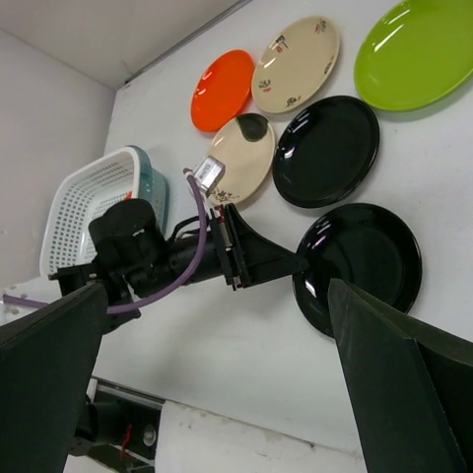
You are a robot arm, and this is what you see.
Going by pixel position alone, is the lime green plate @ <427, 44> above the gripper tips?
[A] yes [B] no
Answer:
[A]
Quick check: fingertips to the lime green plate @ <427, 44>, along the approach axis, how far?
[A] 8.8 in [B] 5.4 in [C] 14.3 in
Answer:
[C]
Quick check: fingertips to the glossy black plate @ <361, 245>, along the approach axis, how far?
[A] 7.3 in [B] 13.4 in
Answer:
[A]
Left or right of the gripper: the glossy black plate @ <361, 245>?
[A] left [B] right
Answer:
[B]
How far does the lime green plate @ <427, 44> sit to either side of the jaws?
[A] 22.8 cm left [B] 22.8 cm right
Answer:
[B]
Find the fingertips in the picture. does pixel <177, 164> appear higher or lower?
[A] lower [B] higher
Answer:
[B]
